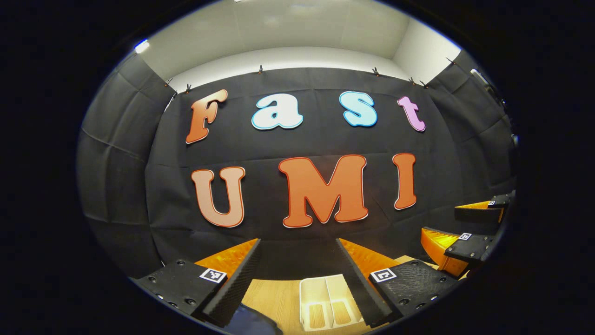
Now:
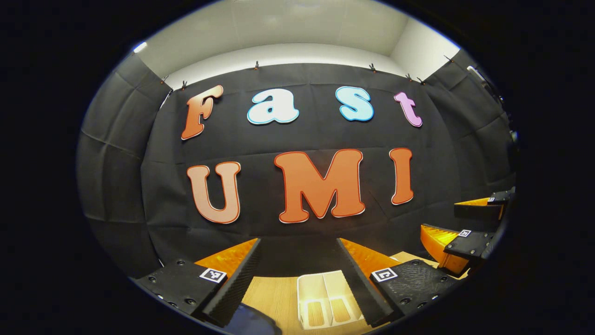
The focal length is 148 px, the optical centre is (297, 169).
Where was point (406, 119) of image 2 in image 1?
[409, 124]
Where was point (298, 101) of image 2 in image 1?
[302, 106]
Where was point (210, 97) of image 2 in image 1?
[214, 102]
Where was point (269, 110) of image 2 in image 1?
[274, 115]
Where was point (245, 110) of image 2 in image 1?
[249, 114]
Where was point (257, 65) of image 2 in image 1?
[261, 69]
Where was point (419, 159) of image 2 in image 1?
[422, 164]
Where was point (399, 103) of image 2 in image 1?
[402, 107]
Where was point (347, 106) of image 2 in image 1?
[350, 112]
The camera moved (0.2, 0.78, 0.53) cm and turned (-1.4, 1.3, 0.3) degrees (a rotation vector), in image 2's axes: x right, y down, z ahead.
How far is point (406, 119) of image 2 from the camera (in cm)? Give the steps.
Same point in image 1: (409, 124)
Lens distortion: too large to triangulate
Depth: about 53.4 cm
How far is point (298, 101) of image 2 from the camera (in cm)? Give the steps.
Same point in image 1: (302, 106)
Lens distortion: too large to triangulate
Depth: about 52.9 cm
